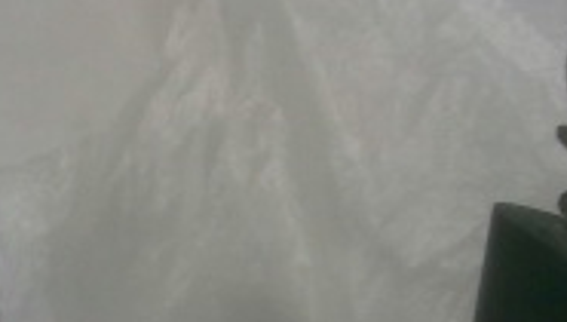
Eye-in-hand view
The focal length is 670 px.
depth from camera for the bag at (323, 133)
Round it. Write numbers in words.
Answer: eighteen centimetres
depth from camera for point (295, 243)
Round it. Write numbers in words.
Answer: seventeen centimetres
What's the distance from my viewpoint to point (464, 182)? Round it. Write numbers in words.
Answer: eighteen centimetres
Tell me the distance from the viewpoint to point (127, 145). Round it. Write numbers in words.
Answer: seventeen centimetres
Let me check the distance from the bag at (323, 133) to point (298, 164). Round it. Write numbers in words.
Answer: one centimetre
